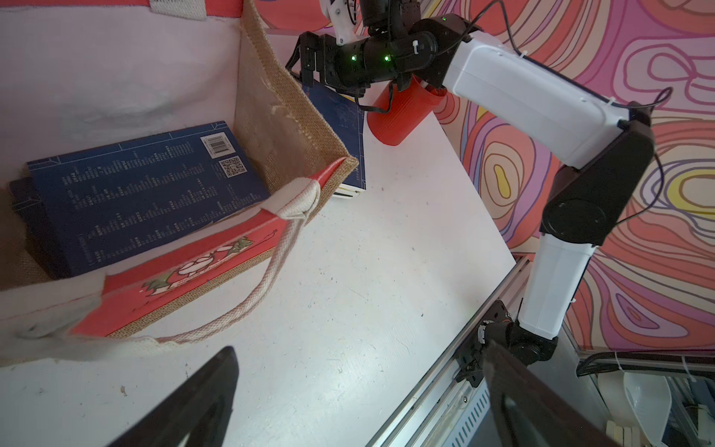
Looking down the gripper's axis, how far ahead of the tips is the navy book at (125, 196), in centimeters?
Answer: 17.6 cm.
Is the navy book at (125, 196) to the gripper's left or to its right?
Answer: Left.
